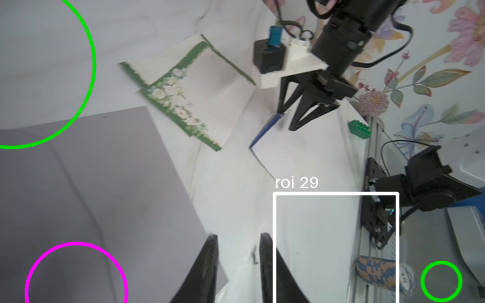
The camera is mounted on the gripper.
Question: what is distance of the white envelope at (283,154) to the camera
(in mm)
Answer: 307mm

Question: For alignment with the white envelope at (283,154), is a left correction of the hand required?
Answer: No

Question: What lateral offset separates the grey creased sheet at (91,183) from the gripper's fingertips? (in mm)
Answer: 143mm left

